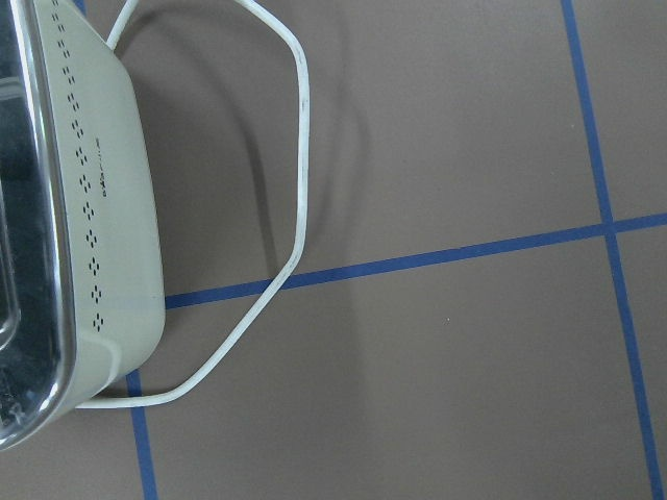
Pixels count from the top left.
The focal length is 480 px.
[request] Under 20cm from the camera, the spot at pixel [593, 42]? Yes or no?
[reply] No.
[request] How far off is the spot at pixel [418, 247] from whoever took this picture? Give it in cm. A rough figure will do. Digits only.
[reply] 39
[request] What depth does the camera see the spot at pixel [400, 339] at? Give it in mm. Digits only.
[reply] 388
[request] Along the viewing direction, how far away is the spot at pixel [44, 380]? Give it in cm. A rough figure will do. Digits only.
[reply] 19
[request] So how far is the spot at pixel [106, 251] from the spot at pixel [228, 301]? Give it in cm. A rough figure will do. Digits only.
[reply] 14
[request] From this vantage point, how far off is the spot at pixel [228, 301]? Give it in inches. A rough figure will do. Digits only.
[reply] 15
